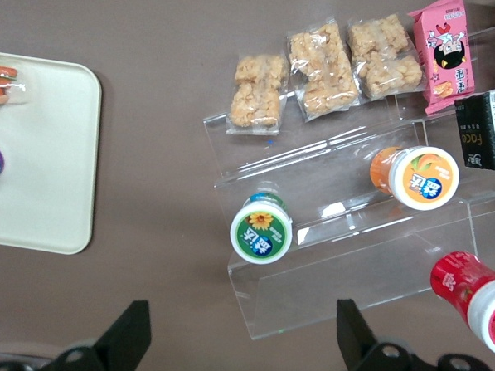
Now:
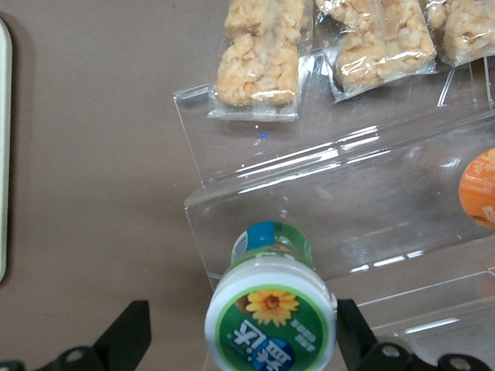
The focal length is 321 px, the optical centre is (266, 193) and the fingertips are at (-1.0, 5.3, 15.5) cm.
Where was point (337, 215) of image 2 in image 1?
[301, 188]
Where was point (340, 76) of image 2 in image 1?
[304, 107]
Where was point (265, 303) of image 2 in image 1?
[257, 219]
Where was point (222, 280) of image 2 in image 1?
[238, 212]
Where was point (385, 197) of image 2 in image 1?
[328, 177]
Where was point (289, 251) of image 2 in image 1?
[271, 200]
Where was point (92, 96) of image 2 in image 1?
[150, 121]
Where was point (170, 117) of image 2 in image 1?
[200, 133]
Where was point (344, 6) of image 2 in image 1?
[307, 65]
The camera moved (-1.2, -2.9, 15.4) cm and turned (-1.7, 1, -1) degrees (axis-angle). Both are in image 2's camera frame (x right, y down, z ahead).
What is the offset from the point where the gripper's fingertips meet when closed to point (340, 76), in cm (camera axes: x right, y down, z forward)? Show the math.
Match in image 1: (304, 107)
Lens distortion: small
Without the rotation = (304, 107) rotated by (1.7, -1, 1) degrees = (300, 98)
Shift in x = 300 - 340 = -40 px
Pixels from centre = 300 - 266 = 34 px
Depth = (focal length · move right - pixels from centre · move ahead) / shift = (321 · (-1.2) - 34 · 15.4) / (-40) = (-385.2 - 523.6) / (-40) = -908.8 / (-40) = 22.7 cm
Right of the camera = (x - centre x) · depth / focal length = (340 - 266) · 22.7 / 321 = 5.2 cm
Down from the camera = (y - centre y) · depth / focal length = (76 - 193) · 22.7 / 321 = -8.3 cm
From the fingertips = (right, down, depth) - fingertips = (5.2, -8.3, 22.7) - (-1.0, 5.3, 15.5) = (6.2, -13.6, 7.2) cm
Would closing now pinch that exact spot? no
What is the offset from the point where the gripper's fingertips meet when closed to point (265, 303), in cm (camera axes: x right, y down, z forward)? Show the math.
Match in image 1: (257, 219)
Lens distortion: small
Without the rotation = (257, 219) rotated by (1.7, -1, 1) degrees = (251, 209)
Shift in y = 209 - 303 = -94 px
Pixels from centre = 209 - 193 = 16 px
Depth = (focal length · move down - pixels from centre · move ahead) / shift = (321 · (-2.9) - 16 · 15.4) / (-94) = (-930.9 - 246.4) / (-94) = -1177.3 / (-94) = 12.5 cm
Right of the camera = (x - centre x) · depth / focal length = (265 - 266) · 12.5 / 321 = 0.0 cm
Down from the camera = (y - centre y) · depth / focal length = (303 - 193) · 12.5 / 321 = 4.3 cm
From the fingertips = (right, down, depth) - fingertips = (0.0, 4.3, 12.5) - (-1.0, 5.3, 15.5) = (1.0, -1.0, -3.0) cm
Would closing now pinch that exact spot? maybe
